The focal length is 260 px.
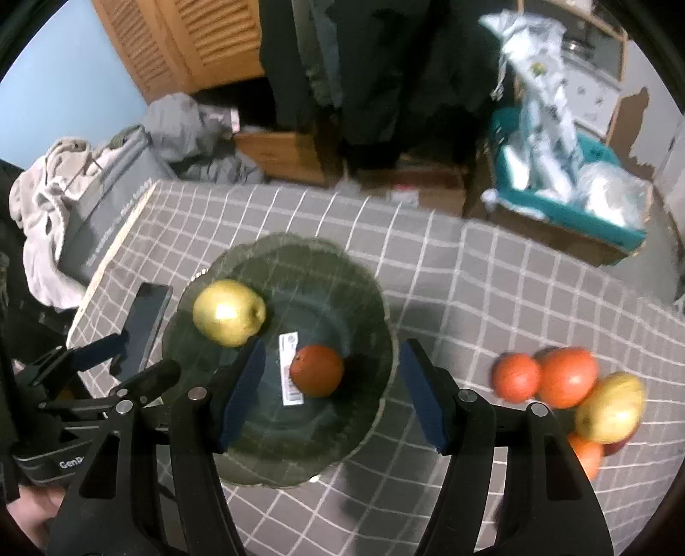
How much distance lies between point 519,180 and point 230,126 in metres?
0.847

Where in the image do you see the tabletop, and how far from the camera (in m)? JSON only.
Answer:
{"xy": [492, 273], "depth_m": 0.234}

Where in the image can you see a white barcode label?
(287,353)

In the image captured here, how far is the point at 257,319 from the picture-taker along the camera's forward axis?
0.253 meters

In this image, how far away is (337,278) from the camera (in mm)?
250

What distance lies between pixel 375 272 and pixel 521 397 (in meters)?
0.190

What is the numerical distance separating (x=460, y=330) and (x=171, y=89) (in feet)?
3.486

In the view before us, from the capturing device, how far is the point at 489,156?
1.270 feet

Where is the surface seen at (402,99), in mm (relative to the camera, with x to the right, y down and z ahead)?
(137, -343, 413)

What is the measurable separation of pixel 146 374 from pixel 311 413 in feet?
0.501

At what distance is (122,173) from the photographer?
0.377 meters

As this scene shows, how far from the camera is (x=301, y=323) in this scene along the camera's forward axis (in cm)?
26.8

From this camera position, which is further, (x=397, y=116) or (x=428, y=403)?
(x=397, y=116)

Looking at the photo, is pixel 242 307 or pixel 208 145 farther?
pixel 208 145

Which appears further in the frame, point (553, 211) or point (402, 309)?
point (553, 211)

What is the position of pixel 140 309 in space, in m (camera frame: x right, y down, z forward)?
(-0.284, 0.049, 0.317)

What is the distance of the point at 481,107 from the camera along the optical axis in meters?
0.353

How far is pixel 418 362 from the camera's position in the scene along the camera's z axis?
90 mm

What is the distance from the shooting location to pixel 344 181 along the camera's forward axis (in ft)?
2.786
